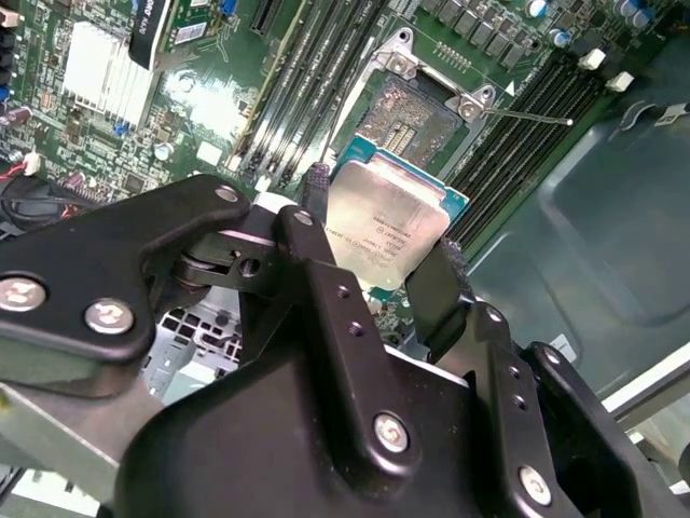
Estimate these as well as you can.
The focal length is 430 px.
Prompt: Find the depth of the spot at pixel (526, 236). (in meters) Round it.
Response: I'd estimate 0.26 meters.

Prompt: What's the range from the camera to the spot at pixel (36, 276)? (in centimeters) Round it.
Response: Around 6 centimeters.

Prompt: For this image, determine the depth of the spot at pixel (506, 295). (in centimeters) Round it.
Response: Roughly 25 centimeters from the viewpoint.

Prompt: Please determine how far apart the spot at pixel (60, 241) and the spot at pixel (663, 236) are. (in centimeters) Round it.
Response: Approximately 21 centimeters.

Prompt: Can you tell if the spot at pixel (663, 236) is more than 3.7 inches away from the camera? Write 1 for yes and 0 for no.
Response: 1

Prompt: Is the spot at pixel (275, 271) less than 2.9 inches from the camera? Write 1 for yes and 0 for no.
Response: 0

